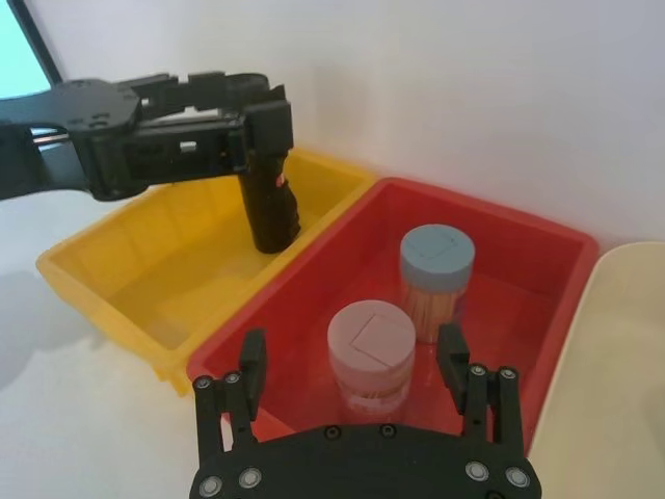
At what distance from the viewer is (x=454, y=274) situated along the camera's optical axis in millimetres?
264

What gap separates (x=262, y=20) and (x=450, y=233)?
0.263 metres

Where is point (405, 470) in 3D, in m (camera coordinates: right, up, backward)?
(0.018, -0.054, -0.100)

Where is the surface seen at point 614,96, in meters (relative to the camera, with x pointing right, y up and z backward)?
(0.176, 0.095, -0.254)

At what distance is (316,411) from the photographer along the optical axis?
0.933ft

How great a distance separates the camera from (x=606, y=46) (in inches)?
9.52

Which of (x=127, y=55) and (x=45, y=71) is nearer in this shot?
(x=127, y=55)

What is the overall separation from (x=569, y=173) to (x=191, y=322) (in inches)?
12.69

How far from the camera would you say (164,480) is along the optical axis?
26.2 centimetres

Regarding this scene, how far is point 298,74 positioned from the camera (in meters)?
0.386

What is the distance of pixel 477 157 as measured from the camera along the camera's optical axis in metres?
0.331

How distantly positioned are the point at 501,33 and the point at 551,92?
51mm

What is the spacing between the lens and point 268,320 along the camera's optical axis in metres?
0.280

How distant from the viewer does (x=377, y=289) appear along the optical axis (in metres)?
0.363

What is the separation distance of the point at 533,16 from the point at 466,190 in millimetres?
139

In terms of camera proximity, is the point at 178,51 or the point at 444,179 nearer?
the point at 444,179

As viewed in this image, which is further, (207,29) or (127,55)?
(127,55)
